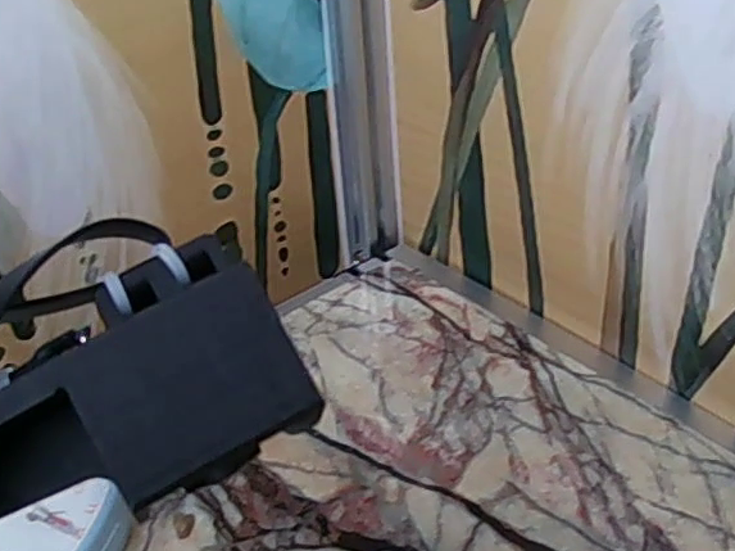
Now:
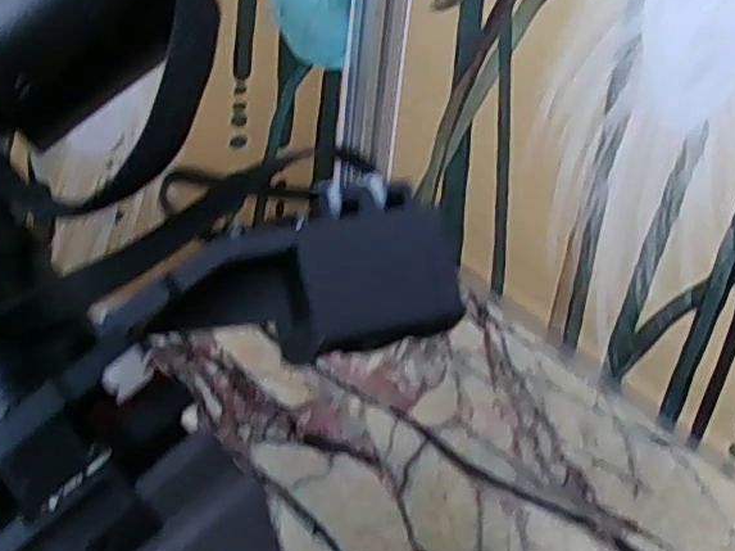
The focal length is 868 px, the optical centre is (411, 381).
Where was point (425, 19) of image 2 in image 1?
[408, 21]
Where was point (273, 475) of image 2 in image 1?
out of view
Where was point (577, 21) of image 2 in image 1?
out of view
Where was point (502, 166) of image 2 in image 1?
[521, 175]
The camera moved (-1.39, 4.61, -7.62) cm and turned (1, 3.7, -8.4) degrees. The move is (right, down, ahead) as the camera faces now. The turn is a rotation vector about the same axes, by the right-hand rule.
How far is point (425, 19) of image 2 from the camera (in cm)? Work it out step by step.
Match in image 1: (408, 21)
Lens distortion: too large to triangulate
Depth by eye ≈ 65.1 cm
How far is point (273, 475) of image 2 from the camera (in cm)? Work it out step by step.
Match in image 1: out of view, so can't triangulate
Depth by eye ≈ 48.3 cm
